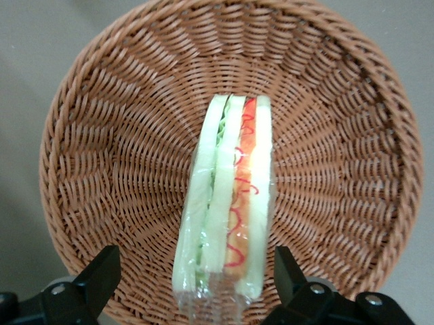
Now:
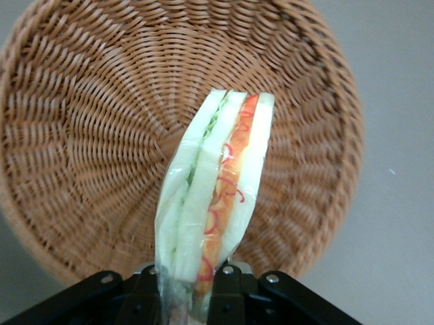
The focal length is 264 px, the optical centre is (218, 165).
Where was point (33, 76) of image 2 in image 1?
[88, 106]
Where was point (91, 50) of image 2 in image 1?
[143, 79]
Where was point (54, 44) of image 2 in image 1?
[111, 75]
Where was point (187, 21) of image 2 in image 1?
[241, 53]
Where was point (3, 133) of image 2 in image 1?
[58, 163]
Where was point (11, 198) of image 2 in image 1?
[62, 228]
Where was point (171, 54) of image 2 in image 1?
[224, 86]
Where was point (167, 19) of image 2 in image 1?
[221, 50]
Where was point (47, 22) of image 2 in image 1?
[108, 55]
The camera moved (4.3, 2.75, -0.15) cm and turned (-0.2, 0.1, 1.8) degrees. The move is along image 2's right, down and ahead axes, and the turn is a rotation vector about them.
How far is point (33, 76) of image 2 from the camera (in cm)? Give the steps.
In image 1: (88, 106)
Lens distortion: small
Corrected for the turn = (88, 106) rotated by (0.2, -0.1, -1.8) degrees = (86, 109)
Parallax in x = 86 − 33 = 53 px
Pixels from centre = 86 − 218 = -132 px
Depth = (focal length × move right − pixels from centre × move ahead) ÷ parallax = (264 × 4.3 − (-132) × (-0.15)) ÷ 53 = (1135.2 − 19.8) ÷ 53 = 1115.4 ÷ 53 = 21.0 cm
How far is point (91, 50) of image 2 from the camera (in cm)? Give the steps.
In image 1: (143, 79)
Lens distortion: small
Corrected for the turn = (143, 79) rotated by (0.2, -0.1, -1.8) degrees = (140, 80)
Parallax in x = 140 − 91 = 49 px
Pixels from centre = 140 − 218 = -78 px
Depth = (focal length × move right − pixels from centre × move ahead) ÷ parallax = (264 × 4.3 − (-78) × (-0.15)) ÷ 49 = (1135.2 − 11.7) ÷ 49 = 1123.5 ÷ 49 = 22.9 cm
